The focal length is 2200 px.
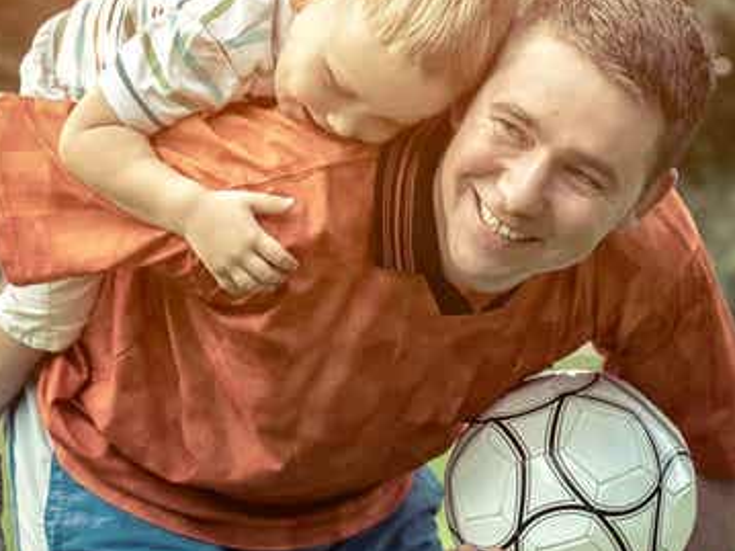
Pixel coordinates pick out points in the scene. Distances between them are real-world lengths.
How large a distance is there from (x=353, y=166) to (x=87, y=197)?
0.43m

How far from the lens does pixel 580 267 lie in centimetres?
327

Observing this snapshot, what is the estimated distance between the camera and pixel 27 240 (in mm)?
3301

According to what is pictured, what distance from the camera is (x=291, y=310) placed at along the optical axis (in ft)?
10.3

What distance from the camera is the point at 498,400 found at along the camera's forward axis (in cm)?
359

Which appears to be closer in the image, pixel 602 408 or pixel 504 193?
pixel 504 193

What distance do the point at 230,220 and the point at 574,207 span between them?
1.56 feet

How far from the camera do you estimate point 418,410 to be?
3.28 metres

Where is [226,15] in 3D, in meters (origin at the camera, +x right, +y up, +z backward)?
(-0.21, 0.39, -3.30)

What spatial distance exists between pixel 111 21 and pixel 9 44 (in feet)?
75.3

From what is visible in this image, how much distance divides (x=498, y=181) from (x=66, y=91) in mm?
995

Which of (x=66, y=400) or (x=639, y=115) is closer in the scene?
(x=639, y=115)

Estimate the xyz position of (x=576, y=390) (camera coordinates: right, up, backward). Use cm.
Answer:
(34, -19, -358)

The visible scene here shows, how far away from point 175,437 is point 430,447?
0.40m

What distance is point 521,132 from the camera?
299 centimetres

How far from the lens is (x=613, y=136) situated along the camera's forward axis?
9.73 feet

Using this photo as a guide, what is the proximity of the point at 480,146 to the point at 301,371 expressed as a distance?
17.6 inches

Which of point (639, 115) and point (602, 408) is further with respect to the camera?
point (602, 408)

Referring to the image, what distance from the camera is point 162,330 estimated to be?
3462mm

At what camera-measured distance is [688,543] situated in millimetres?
3731

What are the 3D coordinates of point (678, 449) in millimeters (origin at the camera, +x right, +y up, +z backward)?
(509, -285, -3597)
